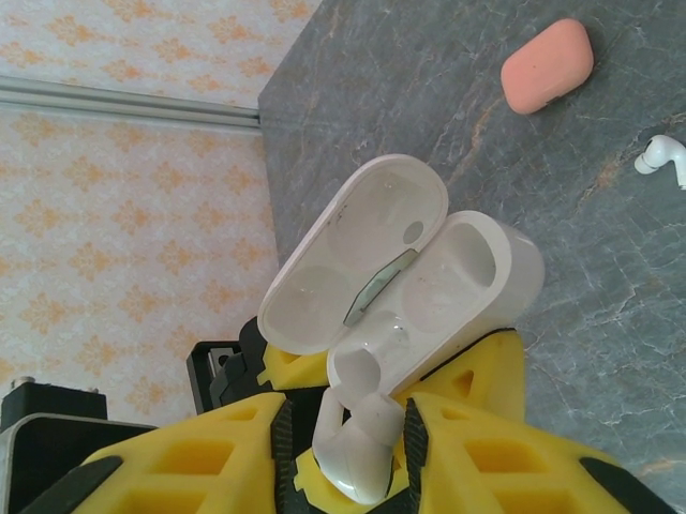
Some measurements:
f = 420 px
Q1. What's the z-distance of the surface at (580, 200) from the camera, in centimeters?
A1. ~27.8 centimeters

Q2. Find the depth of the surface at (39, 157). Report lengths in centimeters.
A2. ~63.5 centimeters

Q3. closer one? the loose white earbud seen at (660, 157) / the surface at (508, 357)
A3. the surface at (508, 357)

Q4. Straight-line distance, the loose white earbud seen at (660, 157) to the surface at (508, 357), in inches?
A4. ~8.0 inches

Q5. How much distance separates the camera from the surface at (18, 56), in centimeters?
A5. ~57.3 centimeters

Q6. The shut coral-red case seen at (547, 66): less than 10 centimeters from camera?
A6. no

